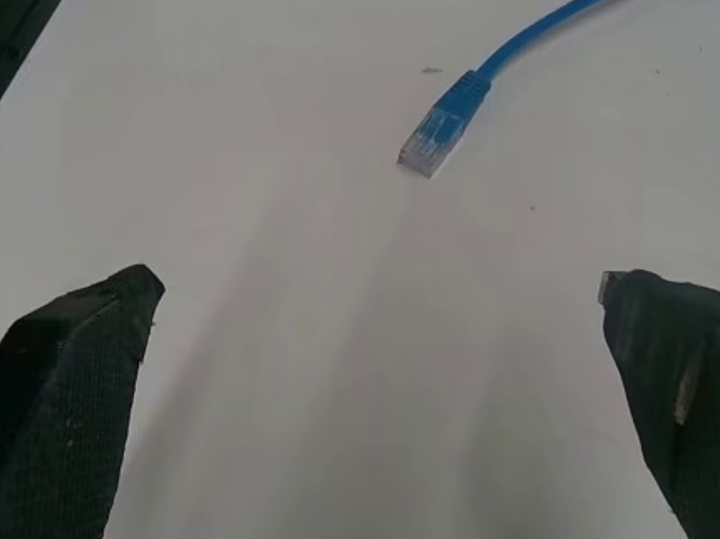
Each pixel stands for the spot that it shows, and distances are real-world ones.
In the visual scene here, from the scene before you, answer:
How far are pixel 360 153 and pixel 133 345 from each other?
0.419ft

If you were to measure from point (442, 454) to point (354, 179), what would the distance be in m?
0.086

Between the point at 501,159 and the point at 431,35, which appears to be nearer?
the point at 501,159

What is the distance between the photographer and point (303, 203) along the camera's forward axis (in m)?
0.195

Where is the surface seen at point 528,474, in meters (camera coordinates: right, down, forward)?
(0.037, 0.045, 0.149)

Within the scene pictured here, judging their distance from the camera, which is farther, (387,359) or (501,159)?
(501,159)

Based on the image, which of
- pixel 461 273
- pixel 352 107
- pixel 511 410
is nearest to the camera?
pixel 511 410

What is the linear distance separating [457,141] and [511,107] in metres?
0.023

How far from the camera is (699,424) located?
0.258 ft

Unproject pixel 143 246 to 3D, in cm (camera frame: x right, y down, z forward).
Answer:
(-6.3, -0.7, 18.9)

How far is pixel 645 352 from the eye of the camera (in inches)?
3.56

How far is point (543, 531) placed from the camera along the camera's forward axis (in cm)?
14.2

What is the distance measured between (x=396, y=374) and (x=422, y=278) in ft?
0.094

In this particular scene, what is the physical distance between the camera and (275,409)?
0.162 metres

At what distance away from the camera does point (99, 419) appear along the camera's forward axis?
79mm

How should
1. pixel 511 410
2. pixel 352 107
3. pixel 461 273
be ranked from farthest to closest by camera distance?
pixel 352 107 → pixel 461 273 → pixel 511 410

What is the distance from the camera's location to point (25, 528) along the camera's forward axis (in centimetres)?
6.2

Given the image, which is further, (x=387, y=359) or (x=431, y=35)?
(x=431, y=35)

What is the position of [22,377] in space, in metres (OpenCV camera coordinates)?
(-0.035, 0.011, 0.067)

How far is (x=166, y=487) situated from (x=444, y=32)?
0.173 meters

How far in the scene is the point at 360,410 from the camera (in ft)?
0.528

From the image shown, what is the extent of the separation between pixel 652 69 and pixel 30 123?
0.211 meters

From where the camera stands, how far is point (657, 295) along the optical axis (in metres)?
0.087
